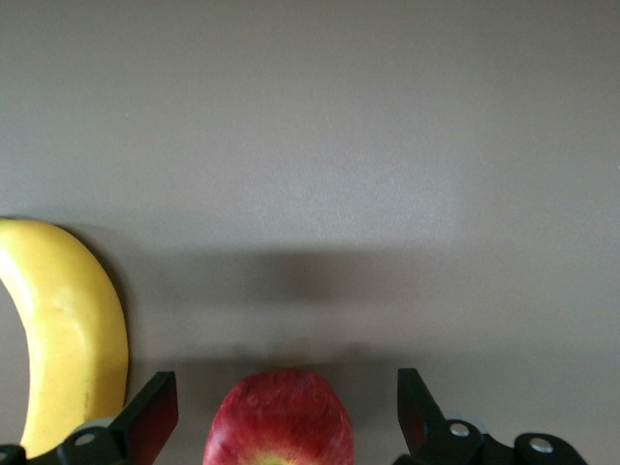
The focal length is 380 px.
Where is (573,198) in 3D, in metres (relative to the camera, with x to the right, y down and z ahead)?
(0.142, -0.021, 0.204)

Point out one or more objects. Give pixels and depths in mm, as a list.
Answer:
- apple (279, 421): 147 mm
- banana (68, 329): 170 mm

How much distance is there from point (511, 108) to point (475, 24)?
0.166ft

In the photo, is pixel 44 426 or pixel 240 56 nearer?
pixel 44 426

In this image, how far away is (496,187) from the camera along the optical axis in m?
0.204

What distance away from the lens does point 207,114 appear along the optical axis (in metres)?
0.205

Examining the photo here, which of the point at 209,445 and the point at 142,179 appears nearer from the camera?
the point at 209,445

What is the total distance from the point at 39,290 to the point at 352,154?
16.7 cm

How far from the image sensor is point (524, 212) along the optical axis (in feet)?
0.669

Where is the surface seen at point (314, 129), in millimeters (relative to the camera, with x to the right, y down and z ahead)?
(1, -59, 205)

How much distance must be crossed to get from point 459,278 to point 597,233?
0.080 meters

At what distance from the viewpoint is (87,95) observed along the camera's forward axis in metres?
0.206

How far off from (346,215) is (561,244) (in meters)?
0.119

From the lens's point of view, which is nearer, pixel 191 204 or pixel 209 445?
pixel 209 445

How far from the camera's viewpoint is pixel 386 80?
20.5 cm

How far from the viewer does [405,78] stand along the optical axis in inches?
8.05

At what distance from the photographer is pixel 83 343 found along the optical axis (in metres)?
0.171

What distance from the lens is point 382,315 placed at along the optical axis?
8.05 inches
